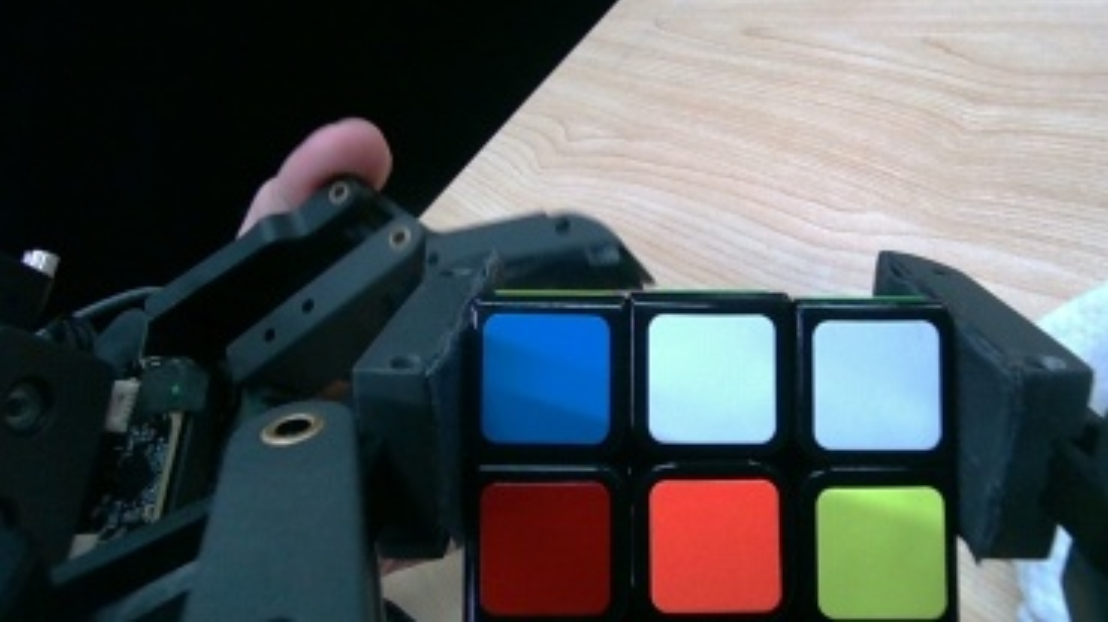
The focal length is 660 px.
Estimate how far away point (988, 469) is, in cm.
7.3
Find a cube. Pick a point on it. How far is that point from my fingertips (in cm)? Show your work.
Where the fingertips would meet: at (686, 297), depth ≈ 11.2 cm
Cube: at (707, 381), depth ≈ 8.1 cm
Forward = object depth − fingertip depth = 8.1 − 11.2 = -3.1 cm
Right of the fingertips ≈ 0.0 cm
Down from the fingertips ≈ 0.9 cm
Total distance = √(forward² + right² + down²) = √((-3.1)² + 0.0² + 0.9²) = 3.2 cm
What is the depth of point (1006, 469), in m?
0.071
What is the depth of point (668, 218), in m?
0.326
